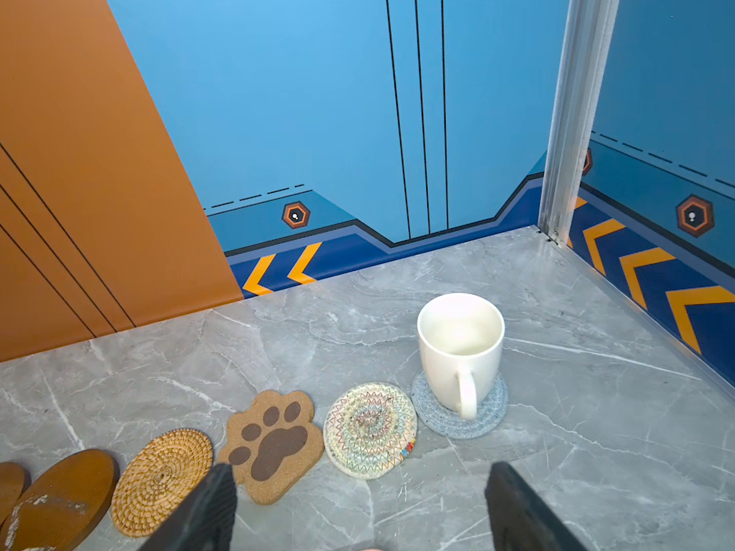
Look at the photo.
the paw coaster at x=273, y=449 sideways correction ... left: 3.9 inches
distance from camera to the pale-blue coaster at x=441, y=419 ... 14.8 inches
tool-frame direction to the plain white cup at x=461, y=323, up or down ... down
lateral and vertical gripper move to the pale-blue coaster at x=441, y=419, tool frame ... right: 3.3 inches, then down: 8.1 inches
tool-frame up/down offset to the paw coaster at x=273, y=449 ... down: 9.4 inches
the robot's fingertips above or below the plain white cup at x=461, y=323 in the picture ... below
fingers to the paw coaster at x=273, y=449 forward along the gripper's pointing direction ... 8.0 inches
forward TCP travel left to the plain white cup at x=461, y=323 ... 10.0 inches
